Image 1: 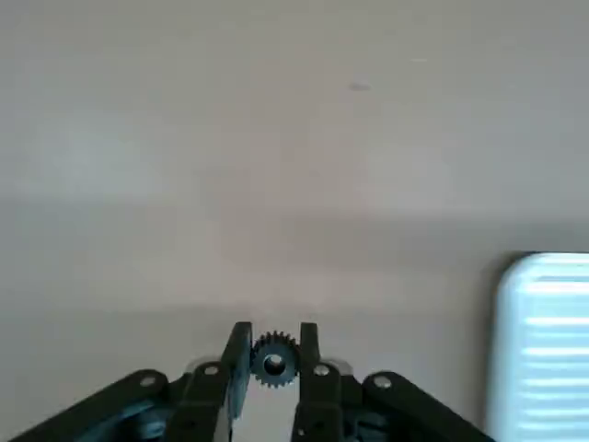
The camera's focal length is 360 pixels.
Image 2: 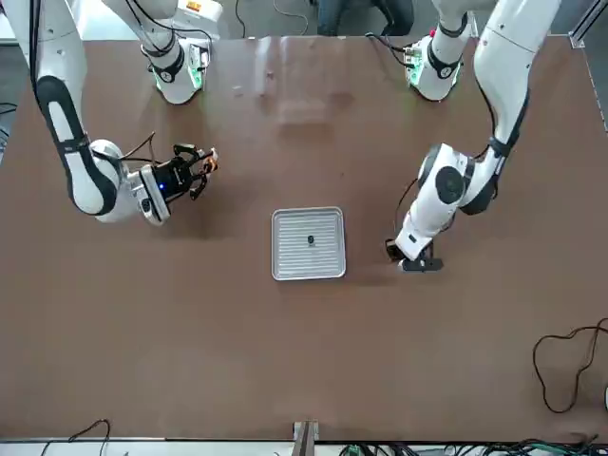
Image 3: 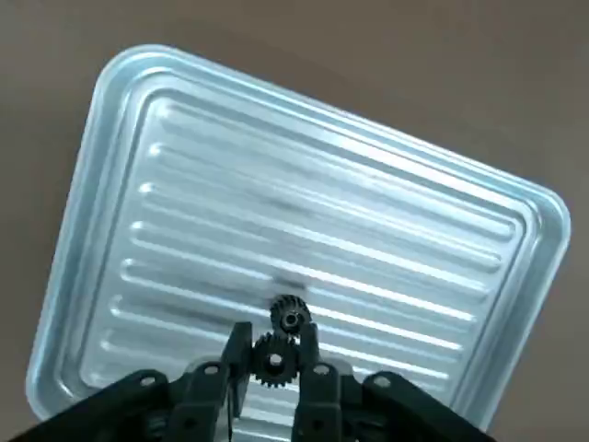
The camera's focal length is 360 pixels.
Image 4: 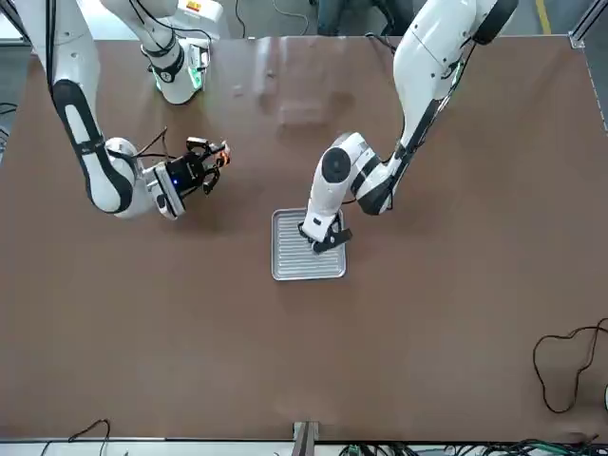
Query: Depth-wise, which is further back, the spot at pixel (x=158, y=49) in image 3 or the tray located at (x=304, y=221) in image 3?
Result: The tray located at (x=304, y=221) in image 3
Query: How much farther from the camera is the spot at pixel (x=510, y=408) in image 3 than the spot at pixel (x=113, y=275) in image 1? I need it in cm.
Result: 3.2 cm
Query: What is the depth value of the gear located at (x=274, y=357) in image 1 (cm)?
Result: 15.4 cm
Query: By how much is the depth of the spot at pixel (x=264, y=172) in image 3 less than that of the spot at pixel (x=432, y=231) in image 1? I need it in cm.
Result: 3.2 cm
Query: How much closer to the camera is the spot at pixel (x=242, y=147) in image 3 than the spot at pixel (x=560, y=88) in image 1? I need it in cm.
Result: 3.7 cm
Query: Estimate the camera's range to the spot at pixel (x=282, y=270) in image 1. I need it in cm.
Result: 20.6 cm
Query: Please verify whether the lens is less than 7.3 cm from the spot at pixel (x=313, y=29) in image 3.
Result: No
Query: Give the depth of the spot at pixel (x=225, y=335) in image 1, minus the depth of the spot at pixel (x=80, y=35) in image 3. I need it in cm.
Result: 4.3 cm
